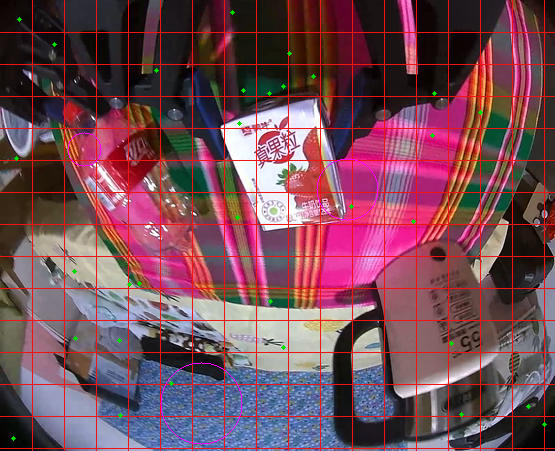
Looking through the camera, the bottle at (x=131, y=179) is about 12 centimetres away.
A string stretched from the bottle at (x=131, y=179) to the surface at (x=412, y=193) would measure 22 centimetres.
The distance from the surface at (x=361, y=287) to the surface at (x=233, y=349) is 84 centimetres.
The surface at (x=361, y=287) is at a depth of 26 centimetres.
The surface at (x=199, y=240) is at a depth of 22 centimetres.
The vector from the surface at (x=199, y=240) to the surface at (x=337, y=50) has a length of 22 centimetres.
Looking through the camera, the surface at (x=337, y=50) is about 10 centimetres away.
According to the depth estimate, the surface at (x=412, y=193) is 16 centimetres from the camera.
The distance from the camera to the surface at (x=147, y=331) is 75 centimetres.
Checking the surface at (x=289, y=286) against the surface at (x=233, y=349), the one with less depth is the surface at (x=289, y=286).
